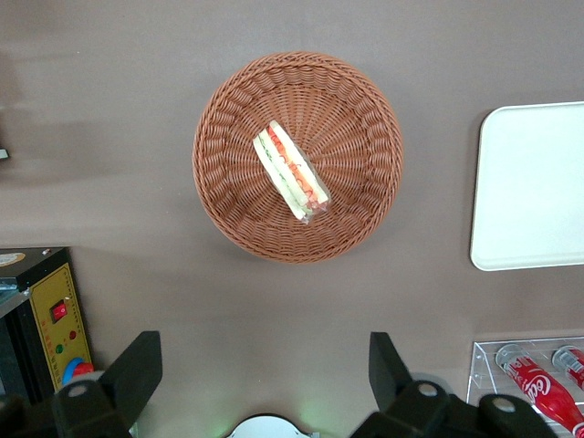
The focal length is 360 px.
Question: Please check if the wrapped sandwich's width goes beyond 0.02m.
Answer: Yes

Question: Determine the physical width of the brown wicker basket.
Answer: Around 0.289m

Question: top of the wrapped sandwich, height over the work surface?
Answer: Around 0.126m

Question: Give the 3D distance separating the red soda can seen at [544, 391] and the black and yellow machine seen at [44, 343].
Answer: Around 0.756m

